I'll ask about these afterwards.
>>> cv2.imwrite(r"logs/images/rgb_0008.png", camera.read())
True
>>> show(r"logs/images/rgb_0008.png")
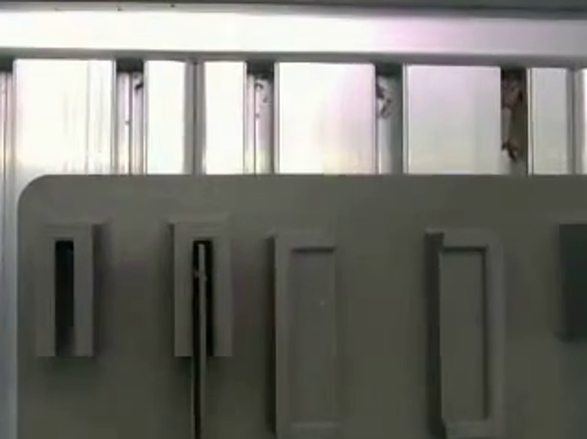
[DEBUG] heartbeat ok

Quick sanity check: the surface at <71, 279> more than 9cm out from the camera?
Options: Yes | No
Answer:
Yes
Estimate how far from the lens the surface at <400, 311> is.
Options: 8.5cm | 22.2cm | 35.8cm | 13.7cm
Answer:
22.2cm
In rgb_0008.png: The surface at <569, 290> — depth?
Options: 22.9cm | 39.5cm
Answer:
22.9cm
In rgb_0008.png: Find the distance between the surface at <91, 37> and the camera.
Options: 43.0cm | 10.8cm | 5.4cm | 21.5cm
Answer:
21.5cm
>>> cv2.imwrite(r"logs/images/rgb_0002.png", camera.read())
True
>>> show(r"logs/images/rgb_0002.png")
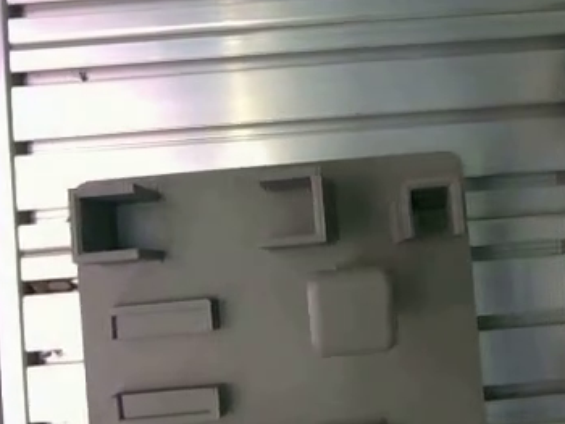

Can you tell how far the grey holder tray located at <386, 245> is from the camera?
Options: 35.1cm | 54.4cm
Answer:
35.1cm
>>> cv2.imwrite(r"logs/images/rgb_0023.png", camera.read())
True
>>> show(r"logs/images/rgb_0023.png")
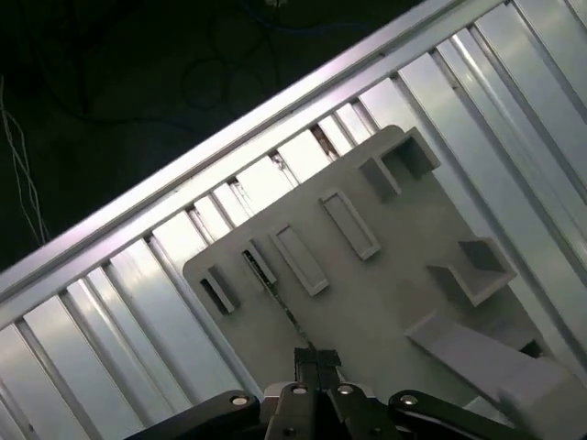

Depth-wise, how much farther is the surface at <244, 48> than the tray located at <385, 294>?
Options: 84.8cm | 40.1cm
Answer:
84.8cm
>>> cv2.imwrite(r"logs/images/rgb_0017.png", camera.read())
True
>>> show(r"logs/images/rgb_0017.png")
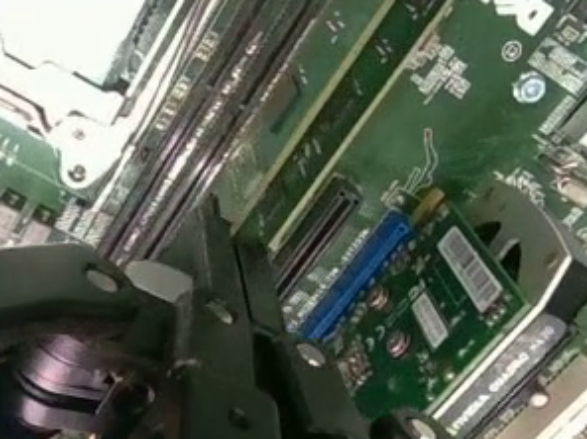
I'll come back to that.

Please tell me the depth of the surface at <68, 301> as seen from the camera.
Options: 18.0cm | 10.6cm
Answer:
10.6cm
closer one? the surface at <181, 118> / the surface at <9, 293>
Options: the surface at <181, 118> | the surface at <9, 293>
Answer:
the surface at <9, 293>
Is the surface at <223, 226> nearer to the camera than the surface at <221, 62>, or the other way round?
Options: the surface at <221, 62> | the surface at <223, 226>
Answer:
the surface at <223, 226>
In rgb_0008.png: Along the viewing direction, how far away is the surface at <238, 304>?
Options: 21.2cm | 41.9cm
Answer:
21.2cm
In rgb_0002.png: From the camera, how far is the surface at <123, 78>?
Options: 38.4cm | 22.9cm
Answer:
38.4cm
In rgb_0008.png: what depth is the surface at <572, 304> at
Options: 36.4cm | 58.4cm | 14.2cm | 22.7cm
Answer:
22.7cm
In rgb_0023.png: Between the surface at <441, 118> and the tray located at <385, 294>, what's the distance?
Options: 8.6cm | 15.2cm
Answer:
15.2cm
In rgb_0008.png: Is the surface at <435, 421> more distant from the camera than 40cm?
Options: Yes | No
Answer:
No
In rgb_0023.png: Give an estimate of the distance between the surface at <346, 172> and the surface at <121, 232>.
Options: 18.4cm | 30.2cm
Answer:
18.4cm
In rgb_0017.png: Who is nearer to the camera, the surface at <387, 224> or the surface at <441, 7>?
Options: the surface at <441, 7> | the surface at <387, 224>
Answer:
the surface at <441, 7>
